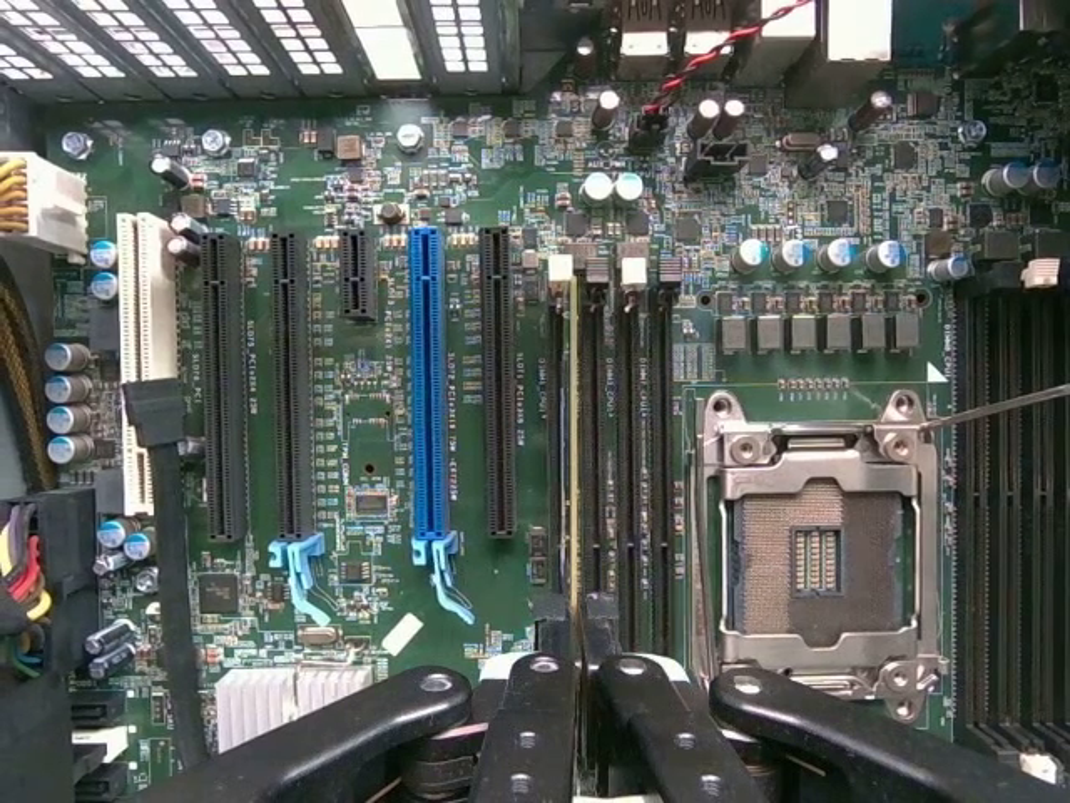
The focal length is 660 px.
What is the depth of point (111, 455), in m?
0.20
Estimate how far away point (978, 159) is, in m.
0.20
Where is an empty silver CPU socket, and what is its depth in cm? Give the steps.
Position in the image: (818, 544)
Edges: (697, 557), (938, 555)
Size in the image = √((938 − 697)² + (557 − 555)²) = 241 px
True size ≈ 7.5 cm
Distance = focal length × true size ÷ size in the image = 660 × 7.5 ÷ 241 = 20.5 cm
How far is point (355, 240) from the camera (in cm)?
19.2
